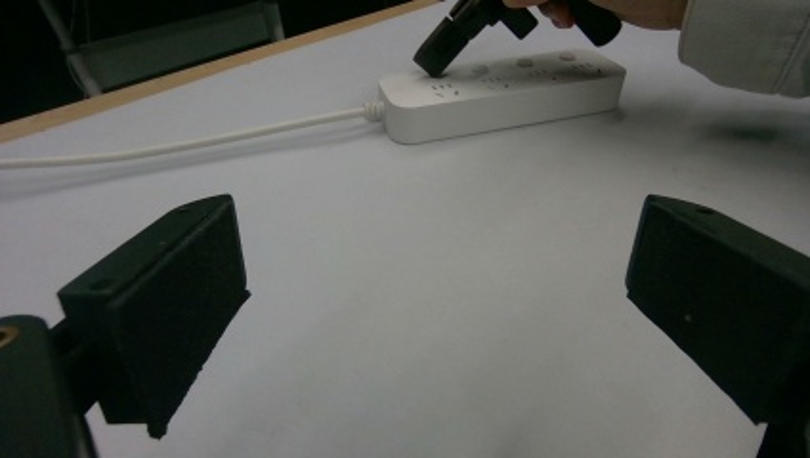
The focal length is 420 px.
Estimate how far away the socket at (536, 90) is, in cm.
34.3
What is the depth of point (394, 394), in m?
0.17
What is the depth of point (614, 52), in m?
0.46
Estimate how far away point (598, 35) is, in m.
0.31
